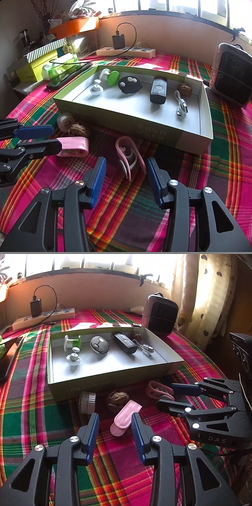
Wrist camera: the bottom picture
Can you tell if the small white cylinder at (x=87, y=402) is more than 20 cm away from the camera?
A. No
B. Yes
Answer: A
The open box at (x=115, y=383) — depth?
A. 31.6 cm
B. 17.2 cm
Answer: B
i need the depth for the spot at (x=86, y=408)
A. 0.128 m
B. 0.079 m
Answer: A
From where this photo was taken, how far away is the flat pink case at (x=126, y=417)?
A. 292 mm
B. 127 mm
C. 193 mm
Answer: B
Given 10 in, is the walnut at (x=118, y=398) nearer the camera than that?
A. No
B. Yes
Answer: B
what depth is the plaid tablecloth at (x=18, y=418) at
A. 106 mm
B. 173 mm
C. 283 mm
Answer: A
